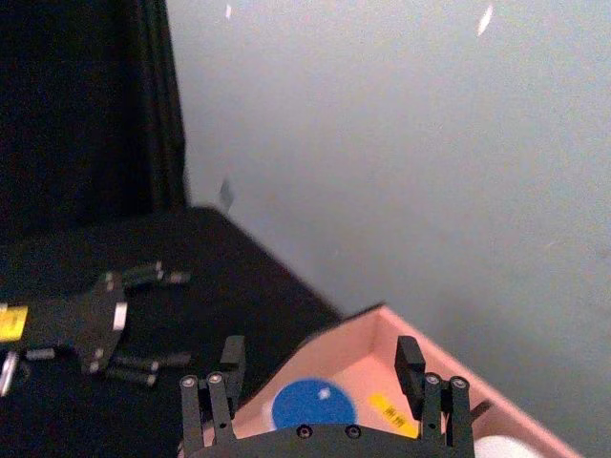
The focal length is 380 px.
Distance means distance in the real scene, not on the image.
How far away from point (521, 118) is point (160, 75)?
29.74 inches

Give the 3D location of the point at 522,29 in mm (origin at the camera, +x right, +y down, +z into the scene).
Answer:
(156, -142, 264)

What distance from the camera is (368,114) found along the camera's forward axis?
1.323 ft

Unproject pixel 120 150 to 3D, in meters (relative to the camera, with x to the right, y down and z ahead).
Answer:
(-0.404, -0.175, 0.828)

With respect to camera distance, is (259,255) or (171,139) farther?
(171,139)

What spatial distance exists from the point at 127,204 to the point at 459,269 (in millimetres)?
772

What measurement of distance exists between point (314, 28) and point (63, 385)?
1.598 feet

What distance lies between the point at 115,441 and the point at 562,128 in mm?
457

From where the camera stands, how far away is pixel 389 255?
431 millimetres

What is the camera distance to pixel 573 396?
0.298 m

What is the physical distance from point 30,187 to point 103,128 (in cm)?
18.4

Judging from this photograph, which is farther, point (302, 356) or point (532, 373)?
point (532, 373)

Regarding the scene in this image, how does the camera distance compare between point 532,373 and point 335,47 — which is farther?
point 335,47

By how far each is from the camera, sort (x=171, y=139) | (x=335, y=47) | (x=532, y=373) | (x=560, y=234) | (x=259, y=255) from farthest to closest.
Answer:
(x=171, y=139), (x=259, y=255), (x=335, y=47), (x=532, y=373), (x=560, y=234)

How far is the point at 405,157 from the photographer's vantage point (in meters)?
0.378

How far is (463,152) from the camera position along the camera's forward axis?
32.5 centimetres

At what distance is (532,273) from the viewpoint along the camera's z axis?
30.2 centimetres

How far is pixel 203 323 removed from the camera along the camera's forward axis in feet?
1.633

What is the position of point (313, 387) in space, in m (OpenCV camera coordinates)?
(0.007, 0.106, 0.251)

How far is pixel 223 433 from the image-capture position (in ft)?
0.371

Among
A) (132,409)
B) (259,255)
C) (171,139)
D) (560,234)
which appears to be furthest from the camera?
(171,139)

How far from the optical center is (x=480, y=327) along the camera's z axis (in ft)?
1.160

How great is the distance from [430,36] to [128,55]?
0.682 metres
